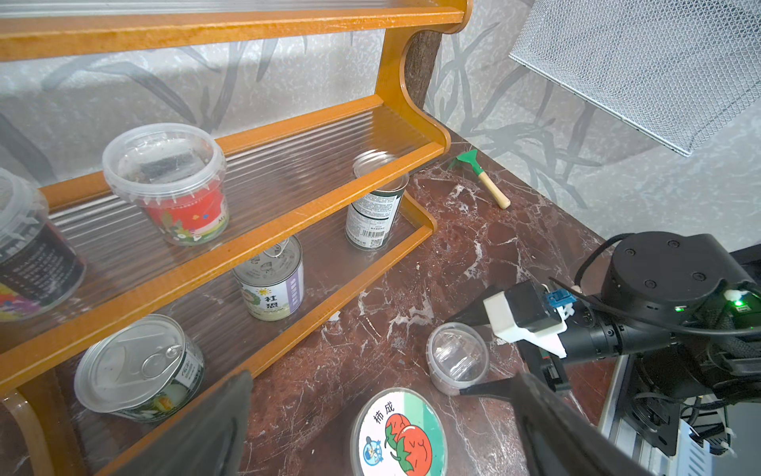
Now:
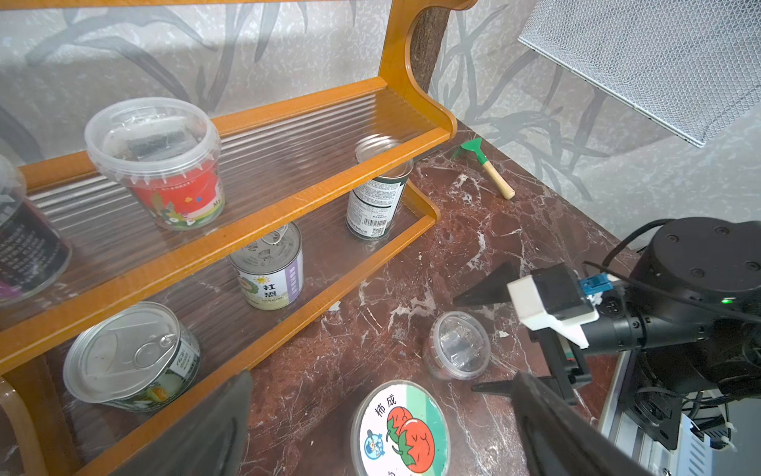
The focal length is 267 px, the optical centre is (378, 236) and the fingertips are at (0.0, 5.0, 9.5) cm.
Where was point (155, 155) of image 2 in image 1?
[165, 177]
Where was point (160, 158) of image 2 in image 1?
[170, 180]
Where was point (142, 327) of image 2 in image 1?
[149, 338]
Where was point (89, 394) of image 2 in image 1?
[98, 404]
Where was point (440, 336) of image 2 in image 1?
[436, 347]
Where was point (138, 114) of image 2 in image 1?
[150, 138]
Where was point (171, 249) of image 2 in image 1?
[178, 263]
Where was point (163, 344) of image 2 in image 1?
[169, 355]
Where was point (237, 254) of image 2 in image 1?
[240, 267]
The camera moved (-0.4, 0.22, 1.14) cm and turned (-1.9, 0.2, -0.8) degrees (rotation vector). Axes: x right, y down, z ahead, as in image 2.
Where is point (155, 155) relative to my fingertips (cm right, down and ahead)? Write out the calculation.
In image 1: (165, 177)
Lens distortion: small
Corrected for the turn = (165, 177) rotated by (1.9, -0.2, 0.8) degrees = (163, 164)
Shift in y = 164 - 155 = 9 px, too small to triangulate
Estimated depth ≈ 16.7 cm
Right of the camera ≈ -14.0 cm
Down from the camera ≈ -4.8 cm
From the fingertips = (right, down, depth) - fingertips = (-14.0, -4.8, 16.7) - (0.0, 5.0, 9.5) = (-14.0, -9.8, 7.2) cm
Between the fingers? no
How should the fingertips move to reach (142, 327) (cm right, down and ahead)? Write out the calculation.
In image 1: (149, 338)
Lens distortion: small
Corrected for the turn = (149, 338) rotated by (1.9, -0.2, 0.8) degrees = (149, 325)
Shift in x = 149 - 142 = 7 px, too small to triangulate
Estimated depth ≈ 23.1 cm
Right of the camera ≈ -20.5 cm
Down from the camera ≈ 7.3 cm
From the fingertips = (right, down, depth) - fingertips = (-20.5, 7.3, 23.1) - (0.0, 5.0, 9.5) = (-20.5, 2.3, 13.6) cm
Between the fingers? no
